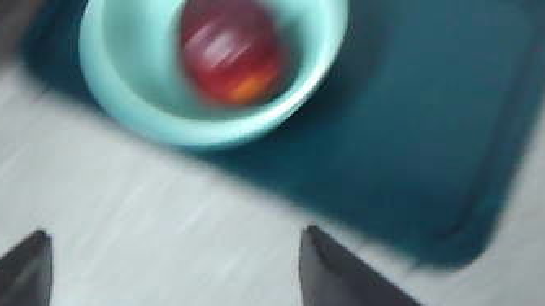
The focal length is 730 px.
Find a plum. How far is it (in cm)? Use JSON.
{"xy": [230, 46], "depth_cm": 33.9}
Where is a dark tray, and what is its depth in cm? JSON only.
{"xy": [404, 150], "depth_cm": 35.8}
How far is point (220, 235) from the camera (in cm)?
36.3
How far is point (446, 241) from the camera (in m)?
0.335
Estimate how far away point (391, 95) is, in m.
0.371
